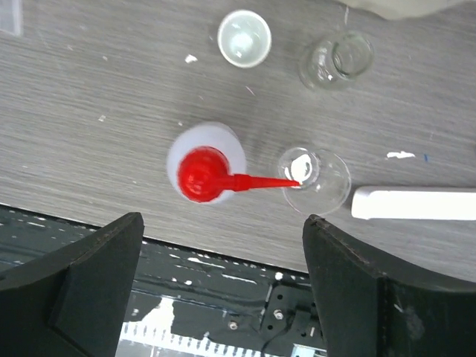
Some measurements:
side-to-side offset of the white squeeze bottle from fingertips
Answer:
0.8 centimetres to the left
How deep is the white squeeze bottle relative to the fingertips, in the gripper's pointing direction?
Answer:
4.1 centimetres
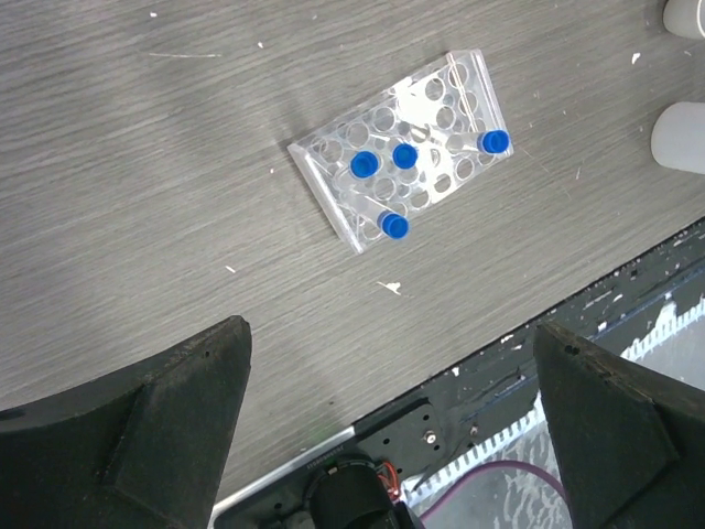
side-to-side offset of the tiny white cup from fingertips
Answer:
24.6 centimetres to the right
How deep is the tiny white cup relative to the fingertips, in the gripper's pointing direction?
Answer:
31.1 centimetres
